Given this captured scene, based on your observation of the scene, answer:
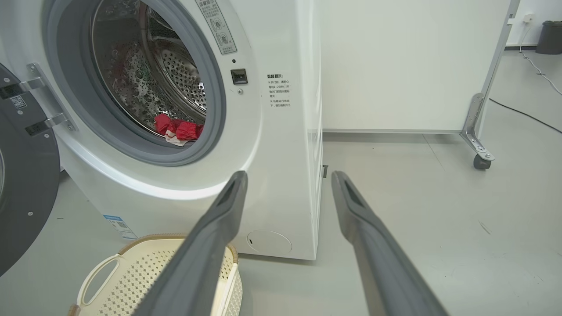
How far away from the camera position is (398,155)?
81.4cm

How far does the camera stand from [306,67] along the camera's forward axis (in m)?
0.265

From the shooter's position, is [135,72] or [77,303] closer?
[77,303]

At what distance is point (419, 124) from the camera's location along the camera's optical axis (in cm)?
80.5

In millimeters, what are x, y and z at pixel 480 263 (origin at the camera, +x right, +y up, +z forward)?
(452, -238, 458)

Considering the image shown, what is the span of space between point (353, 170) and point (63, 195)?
1158mm

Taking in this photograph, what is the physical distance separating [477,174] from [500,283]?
387 mm

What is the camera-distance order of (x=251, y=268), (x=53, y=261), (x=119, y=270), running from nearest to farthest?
(x=119, y=270), (x=251, y=268), (x=53, y=261)

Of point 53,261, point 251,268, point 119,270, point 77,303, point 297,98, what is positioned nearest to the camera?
point 297,98

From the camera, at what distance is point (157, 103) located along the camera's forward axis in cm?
61.8

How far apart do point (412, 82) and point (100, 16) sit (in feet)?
2.776

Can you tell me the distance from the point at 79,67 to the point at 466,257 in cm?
87.2

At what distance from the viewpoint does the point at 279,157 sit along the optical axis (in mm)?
328

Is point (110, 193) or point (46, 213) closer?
point (46, 213)

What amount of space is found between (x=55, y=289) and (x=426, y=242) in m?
0.943

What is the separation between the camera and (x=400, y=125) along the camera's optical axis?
2.698 feet

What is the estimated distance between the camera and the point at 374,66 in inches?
28.22

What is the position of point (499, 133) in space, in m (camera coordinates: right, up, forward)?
(0.912, 0.096, 0.850)

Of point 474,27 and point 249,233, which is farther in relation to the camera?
point 474,27

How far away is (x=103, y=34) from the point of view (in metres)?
0.417

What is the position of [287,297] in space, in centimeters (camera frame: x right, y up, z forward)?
(1.8, -29.7, 44.9)

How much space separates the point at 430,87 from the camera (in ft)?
2.353

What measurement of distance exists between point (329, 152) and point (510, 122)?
83.9 cm
